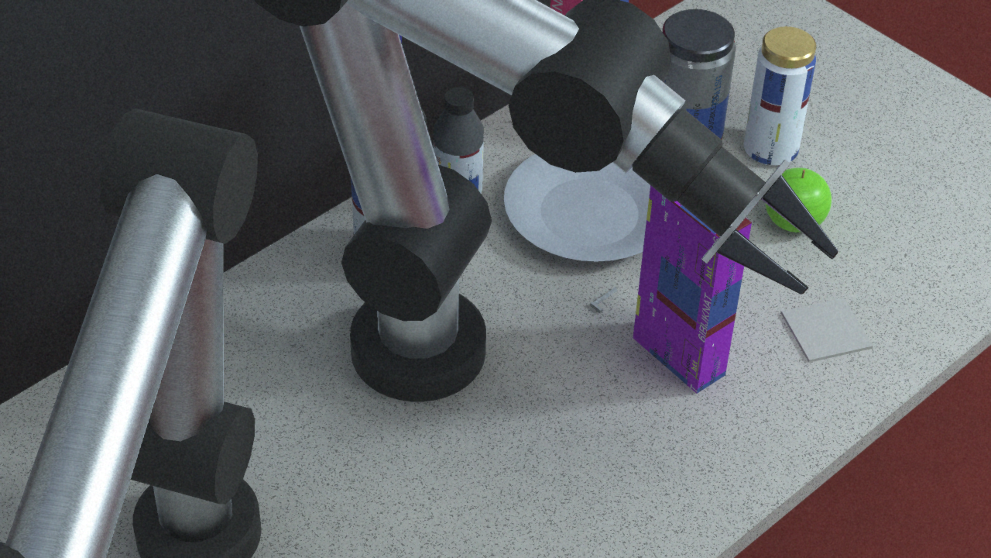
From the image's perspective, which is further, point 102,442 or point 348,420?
point 348,420

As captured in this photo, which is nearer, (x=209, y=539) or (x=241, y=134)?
(x=241, y=134)

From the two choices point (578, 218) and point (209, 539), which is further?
point (578, 218)

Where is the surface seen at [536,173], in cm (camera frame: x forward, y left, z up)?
(199.3, -4.4, 11.5)

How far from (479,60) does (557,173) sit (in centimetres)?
51.2

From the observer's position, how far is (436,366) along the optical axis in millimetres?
1764

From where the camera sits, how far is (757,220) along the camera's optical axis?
197.0 centimetres

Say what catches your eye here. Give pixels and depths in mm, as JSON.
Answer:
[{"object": "jar", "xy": [780, 95], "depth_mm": 1954}, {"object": "bottle", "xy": [460, 136], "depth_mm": 1889}]

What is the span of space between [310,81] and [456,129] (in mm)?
501

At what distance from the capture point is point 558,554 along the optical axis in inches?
65.19

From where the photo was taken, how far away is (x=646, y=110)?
1494 millimetres

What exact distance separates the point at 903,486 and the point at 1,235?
126.6 centimetres

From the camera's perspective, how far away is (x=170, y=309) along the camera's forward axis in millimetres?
1321

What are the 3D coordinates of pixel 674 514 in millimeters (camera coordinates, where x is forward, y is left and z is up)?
(1690, -166, -218)

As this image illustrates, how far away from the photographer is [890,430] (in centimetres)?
261.6

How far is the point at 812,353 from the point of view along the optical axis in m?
1.831

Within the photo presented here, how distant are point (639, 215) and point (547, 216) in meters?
0.098

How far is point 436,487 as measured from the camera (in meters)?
1.706
